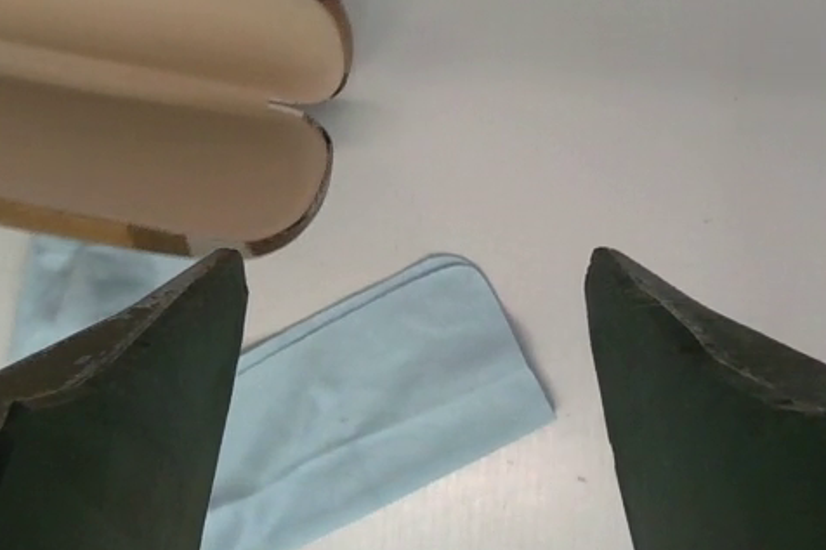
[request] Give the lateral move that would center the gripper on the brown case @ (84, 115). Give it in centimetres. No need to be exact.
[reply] Left 10 centimetres.
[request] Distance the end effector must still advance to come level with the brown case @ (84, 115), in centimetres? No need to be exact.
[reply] Approximately 8 centimetres.
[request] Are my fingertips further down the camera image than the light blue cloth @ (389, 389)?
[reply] No.
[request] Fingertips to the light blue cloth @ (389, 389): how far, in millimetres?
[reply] Approximately 112 millimetres.
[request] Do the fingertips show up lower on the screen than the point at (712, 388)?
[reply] No.
